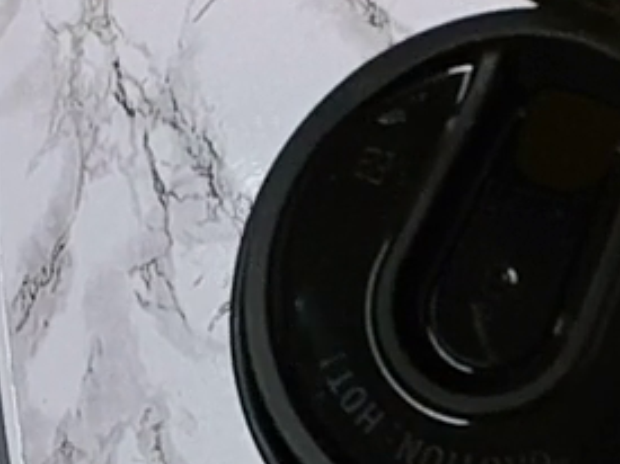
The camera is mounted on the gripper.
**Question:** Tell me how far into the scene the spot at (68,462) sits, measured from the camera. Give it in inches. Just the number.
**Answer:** 10.4

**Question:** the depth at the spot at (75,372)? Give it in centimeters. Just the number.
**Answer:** 27.3

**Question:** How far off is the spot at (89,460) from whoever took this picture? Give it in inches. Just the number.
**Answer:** 10.3

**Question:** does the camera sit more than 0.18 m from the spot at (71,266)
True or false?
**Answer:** true

